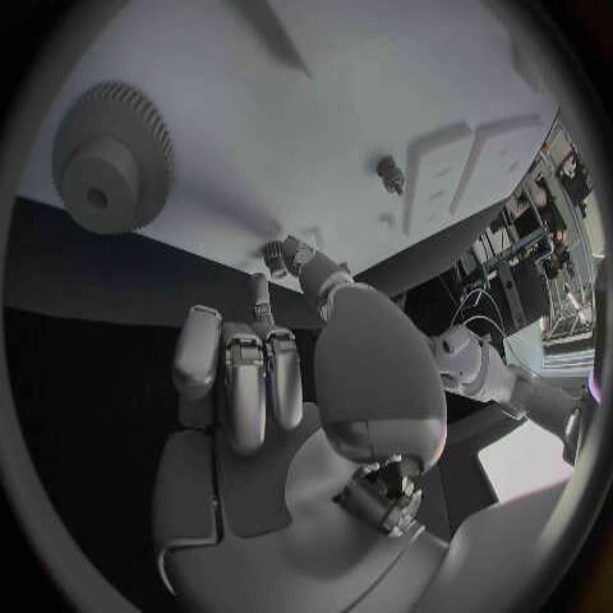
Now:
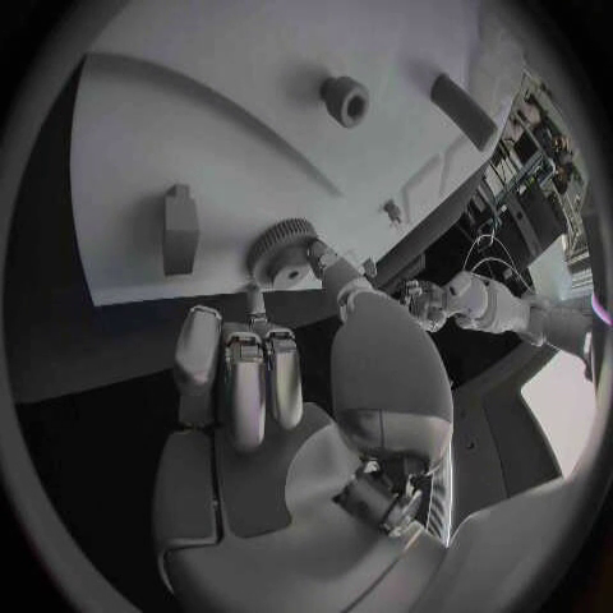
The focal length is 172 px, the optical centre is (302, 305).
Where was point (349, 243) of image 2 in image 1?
[314, 212]
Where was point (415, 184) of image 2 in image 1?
[432, 150]
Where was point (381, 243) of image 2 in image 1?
[364, 245]
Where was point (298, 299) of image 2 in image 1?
[235, 285]
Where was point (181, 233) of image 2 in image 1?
moved
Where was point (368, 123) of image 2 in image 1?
out of view
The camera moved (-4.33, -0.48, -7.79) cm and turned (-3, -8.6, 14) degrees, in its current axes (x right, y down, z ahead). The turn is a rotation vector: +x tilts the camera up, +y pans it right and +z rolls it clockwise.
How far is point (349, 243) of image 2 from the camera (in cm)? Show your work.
In image 1: (314, 212)
Lens distortion: too large to triangulate
Depth by eye ≈ 19.1 cm
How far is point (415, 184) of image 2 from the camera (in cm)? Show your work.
In image 1: (432, 150)
Lens distortion: too large to triangulate
Depth by eye ≈ 13.5 cm
